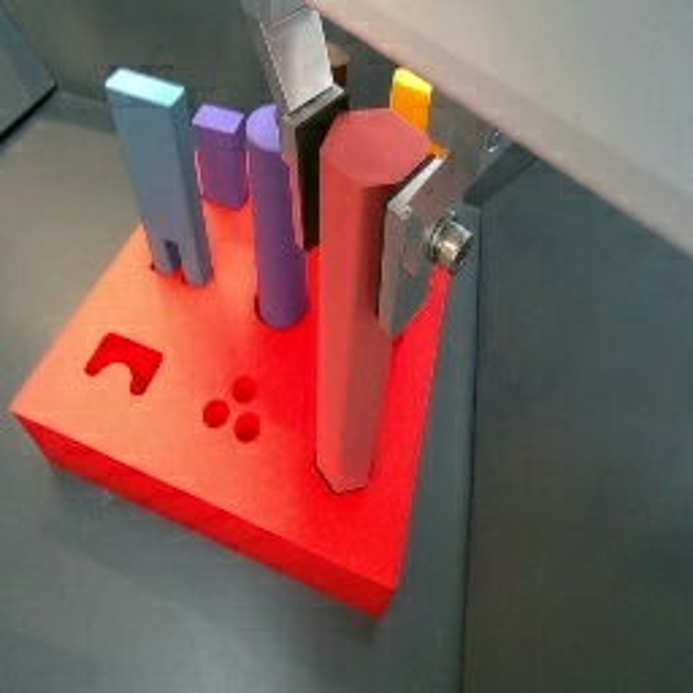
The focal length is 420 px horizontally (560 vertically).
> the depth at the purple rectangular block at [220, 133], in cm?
29.9 cm
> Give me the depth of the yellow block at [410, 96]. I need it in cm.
24.9 cm
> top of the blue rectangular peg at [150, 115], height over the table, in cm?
14.9 cm
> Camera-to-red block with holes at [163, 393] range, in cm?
25.1 cm
